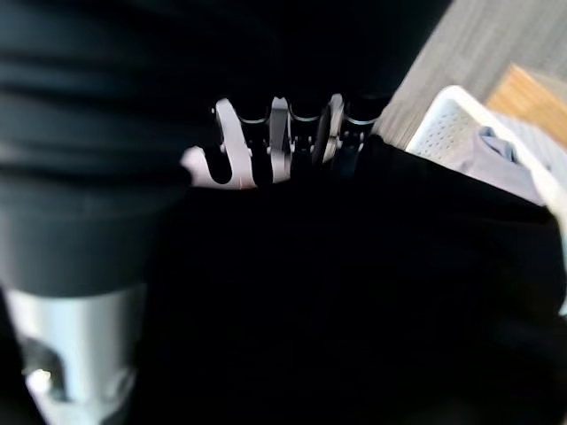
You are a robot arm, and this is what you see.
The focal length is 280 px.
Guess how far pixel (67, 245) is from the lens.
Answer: 6.1 centimeters
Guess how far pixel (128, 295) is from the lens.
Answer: 7.6 centimeters
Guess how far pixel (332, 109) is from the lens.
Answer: 14.7 centimeters
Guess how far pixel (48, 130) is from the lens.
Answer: 5.1 centimeters
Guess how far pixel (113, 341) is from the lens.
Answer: 7.9 centimeters
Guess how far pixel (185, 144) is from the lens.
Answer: 6.4 centimeters
